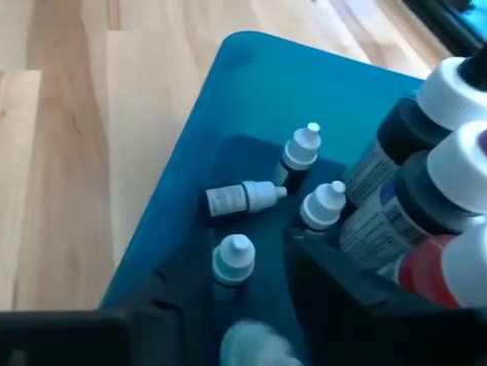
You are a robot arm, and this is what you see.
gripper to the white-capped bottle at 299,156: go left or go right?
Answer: right
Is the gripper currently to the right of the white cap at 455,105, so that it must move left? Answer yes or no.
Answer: no
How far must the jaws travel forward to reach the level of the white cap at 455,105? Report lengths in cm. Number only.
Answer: 2.5
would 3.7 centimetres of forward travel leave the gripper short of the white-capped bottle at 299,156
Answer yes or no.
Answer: yes
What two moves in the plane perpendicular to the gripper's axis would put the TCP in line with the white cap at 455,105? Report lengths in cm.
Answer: 7.4 to the right / 4.1 up
